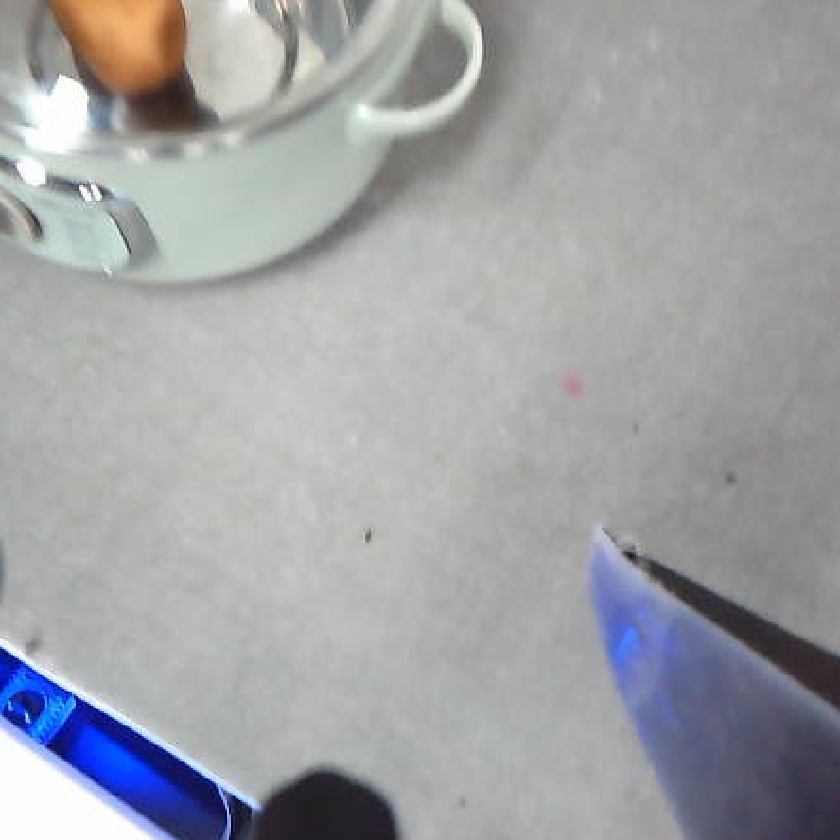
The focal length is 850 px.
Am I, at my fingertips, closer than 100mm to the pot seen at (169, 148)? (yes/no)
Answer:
no
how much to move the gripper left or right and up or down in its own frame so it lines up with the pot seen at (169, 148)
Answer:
54mm to the left; 41mm up
